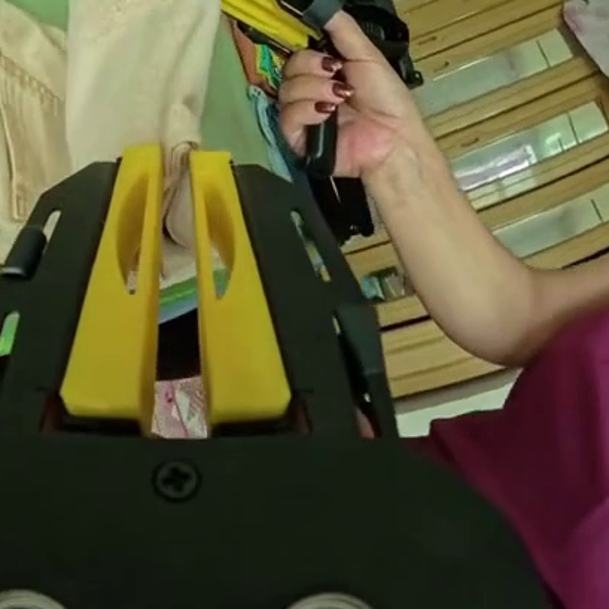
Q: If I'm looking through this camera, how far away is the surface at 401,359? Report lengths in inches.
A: 142.8 in
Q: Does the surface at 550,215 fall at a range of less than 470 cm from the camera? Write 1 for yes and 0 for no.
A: 1
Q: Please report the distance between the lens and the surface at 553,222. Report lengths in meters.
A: 3.071 m
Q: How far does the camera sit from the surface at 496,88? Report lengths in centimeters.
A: 284.7 cm
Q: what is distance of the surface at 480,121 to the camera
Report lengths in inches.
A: 117.0 in
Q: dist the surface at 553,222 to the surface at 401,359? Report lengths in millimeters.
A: 1603 mm
